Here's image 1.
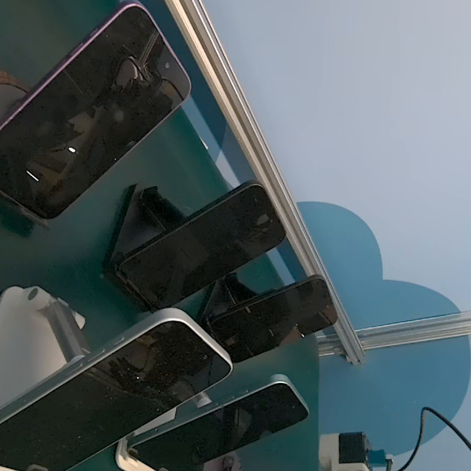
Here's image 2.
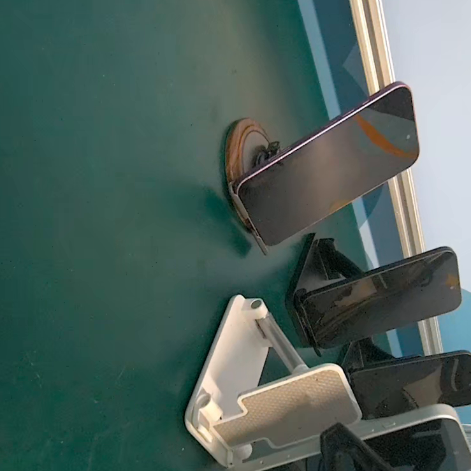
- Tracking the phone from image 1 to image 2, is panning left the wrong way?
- yes
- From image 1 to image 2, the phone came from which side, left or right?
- left
